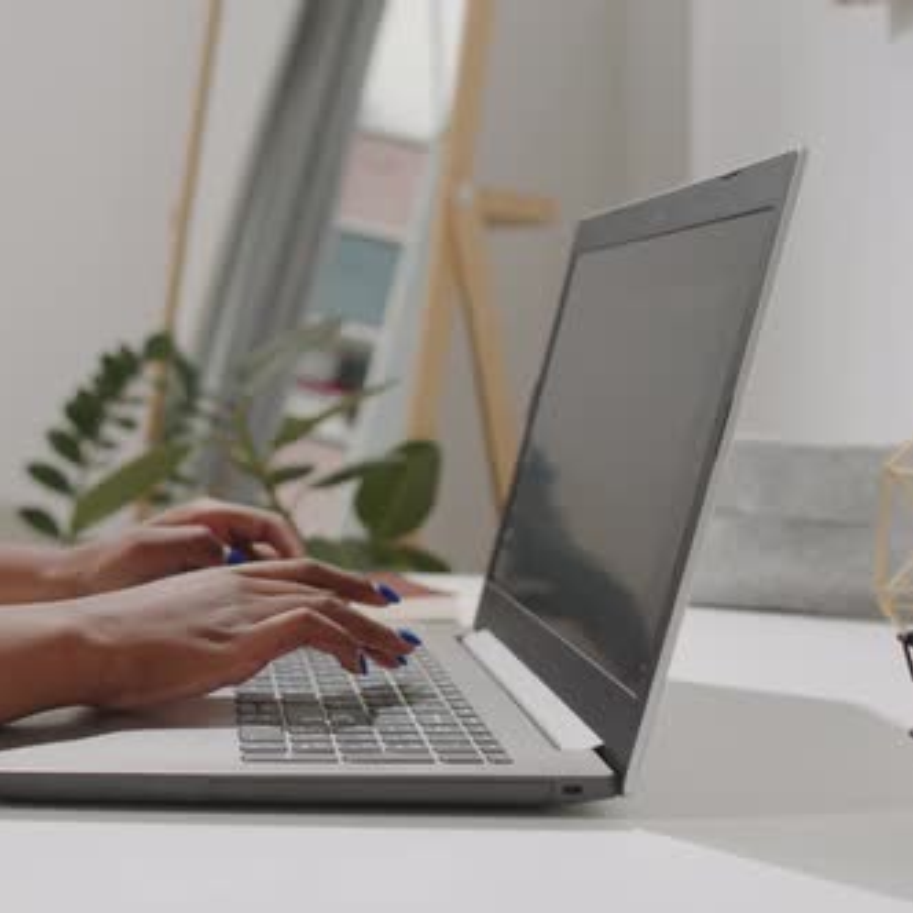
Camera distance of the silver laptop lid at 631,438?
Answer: 92.5 cm
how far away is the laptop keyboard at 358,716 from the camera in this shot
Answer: 90.4 cm
